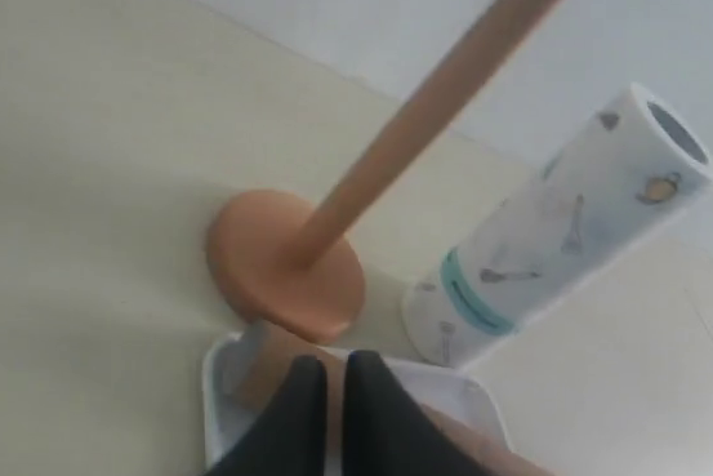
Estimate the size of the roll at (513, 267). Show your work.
Actual span ≈ 24.6 cm
Opposite edges: (415, 347), (687, 126)
Span in the image = √((687 − 415)² + (347 − 126)²) = 350 px
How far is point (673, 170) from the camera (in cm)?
37.0
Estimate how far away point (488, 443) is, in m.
0.424
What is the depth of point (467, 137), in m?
0.782
